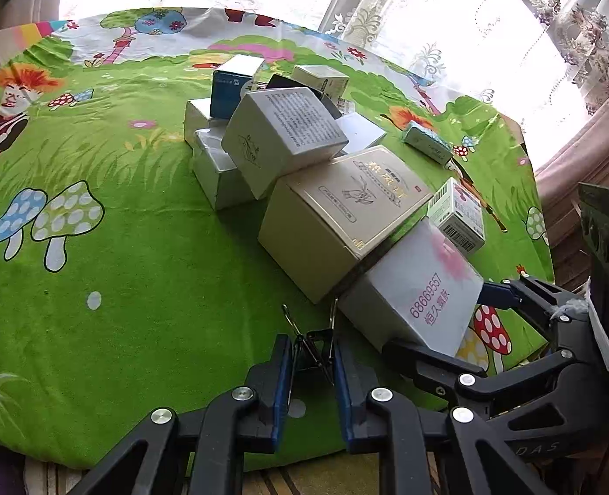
1. Could you tell me how far apart the black binder clip at (314, 354) and the green cartoon tablecloth at (94, 275) really are?
[A] 10.2 inches
[B] 4.7 inches
B
2. Find out if point (262, 342) is farther than 2.6 inches from the camera
[A] Yes
[B] No
A
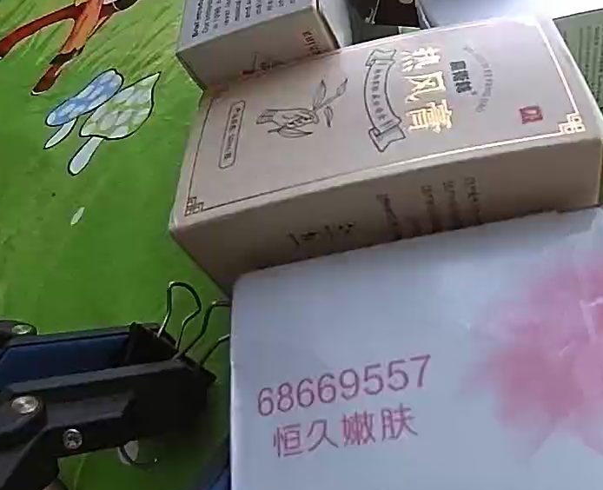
3. Could you tell me how far apart the beige box at (389, 142) and point (309, 260) really are?
[A] 1.2 inches
[B] 0.3 inches
[C] 0.6 inches
[D] 2.4 inches
A
4. Find out if the beige box at (389, 142) is farther than 2 inches from the camera
[A] Yes
[B] No
A
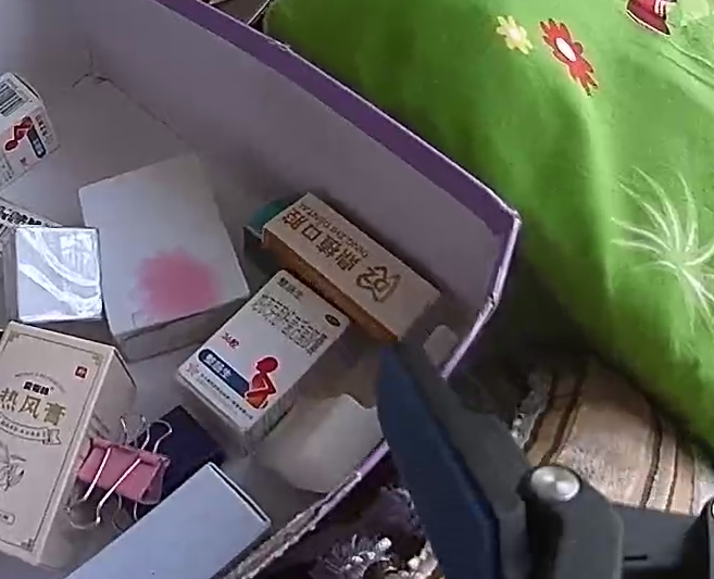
5. Could you tell me how far apart the pink binder clip at (119, 471) and point (257, 228) really are?
[A] 12.9 inches
[B] 5.1 inches
[C] 8.2 inches
B
6. Find out if the pink binder clip at (119, 471) is farther than 19 inches from the camera
[A] Yes
[B] No
B
